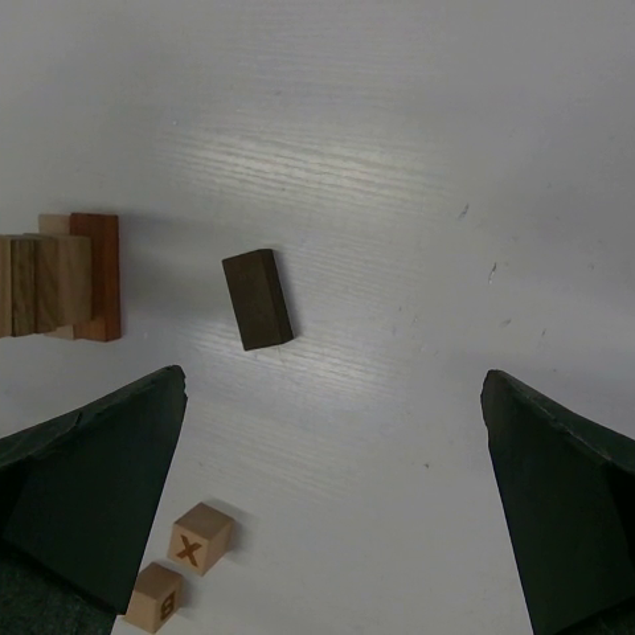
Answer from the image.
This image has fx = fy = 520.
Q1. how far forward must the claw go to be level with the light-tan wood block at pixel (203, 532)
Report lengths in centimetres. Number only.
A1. 2.9

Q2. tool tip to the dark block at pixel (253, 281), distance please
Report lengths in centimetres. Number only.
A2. 18.4

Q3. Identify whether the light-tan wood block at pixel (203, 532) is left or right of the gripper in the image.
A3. left

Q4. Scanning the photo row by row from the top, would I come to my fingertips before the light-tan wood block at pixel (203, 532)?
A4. yes

